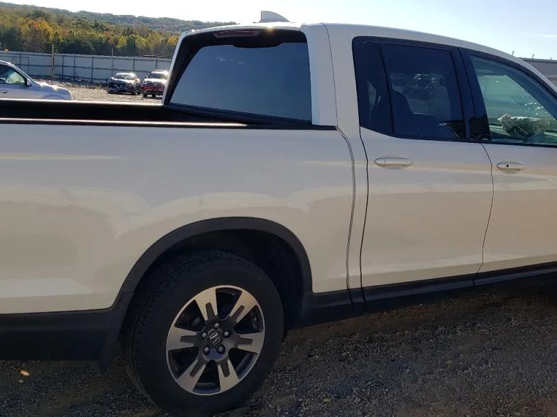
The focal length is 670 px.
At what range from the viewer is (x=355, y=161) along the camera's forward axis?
3483 mm

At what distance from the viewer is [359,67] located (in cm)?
369

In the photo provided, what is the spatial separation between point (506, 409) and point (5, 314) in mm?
2617

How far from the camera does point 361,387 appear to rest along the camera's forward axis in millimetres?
3774

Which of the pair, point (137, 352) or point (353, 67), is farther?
point (353, 67)

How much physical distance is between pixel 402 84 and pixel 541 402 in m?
1.95

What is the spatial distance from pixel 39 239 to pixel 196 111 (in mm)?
2021

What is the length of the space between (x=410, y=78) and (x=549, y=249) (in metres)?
1.63

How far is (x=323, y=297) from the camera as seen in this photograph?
11.7 feet

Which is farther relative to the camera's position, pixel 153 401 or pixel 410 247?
pixel 410 247

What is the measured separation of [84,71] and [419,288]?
165 feet

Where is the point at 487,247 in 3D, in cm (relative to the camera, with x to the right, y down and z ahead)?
(131, 25, 423)

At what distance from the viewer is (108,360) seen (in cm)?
301

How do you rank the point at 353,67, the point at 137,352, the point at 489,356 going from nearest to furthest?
the point at 137,352 → the point at 353,67 → the point at 489,356

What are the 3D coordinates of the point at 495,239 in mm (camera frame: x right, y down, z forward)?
(1362, 199, 4245)

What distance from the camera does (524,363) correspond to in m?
4.25

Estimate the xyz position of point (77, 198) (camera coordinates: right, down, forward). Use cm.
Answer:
(-82, -4, 270)

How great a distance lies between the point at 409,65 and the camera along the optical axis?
3963 millimetres

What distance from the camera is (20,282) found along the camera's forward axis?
2694 mm

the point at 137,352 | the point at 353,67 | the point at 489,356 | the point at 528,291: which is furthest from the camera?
the point at 528,291

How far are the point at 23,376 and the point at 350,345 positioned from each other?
202 cm

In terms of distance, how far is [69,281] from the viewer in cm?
278

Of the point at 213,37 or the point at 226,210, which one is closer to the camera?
the point at 226,210
